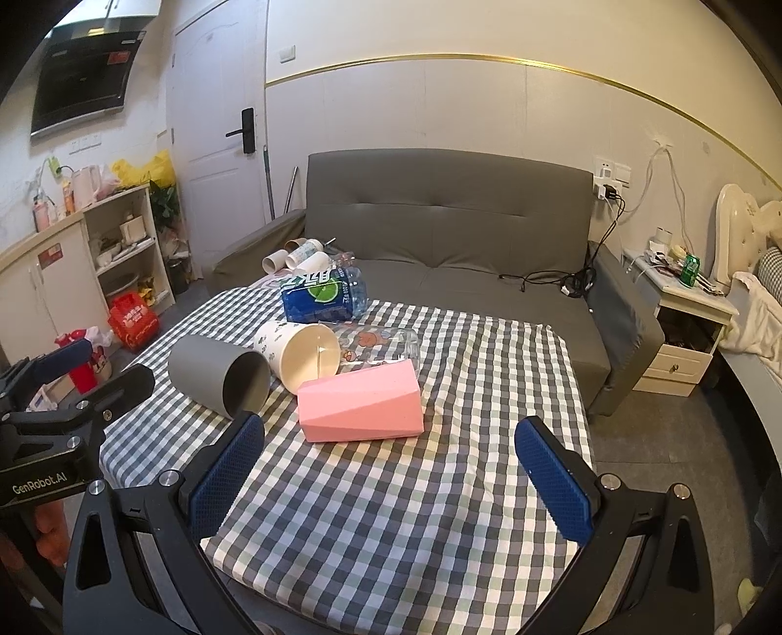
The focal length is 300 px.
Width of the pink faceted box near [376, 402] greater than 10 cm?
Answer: no
